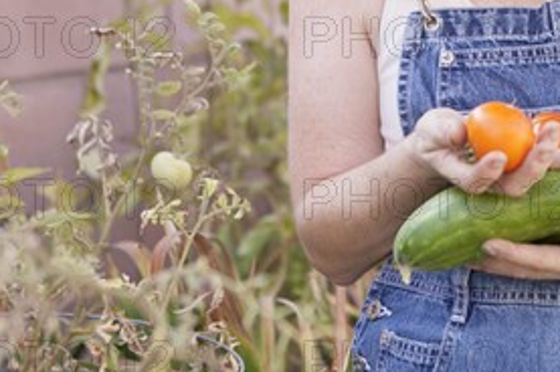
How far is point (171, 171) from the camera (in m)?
2.031
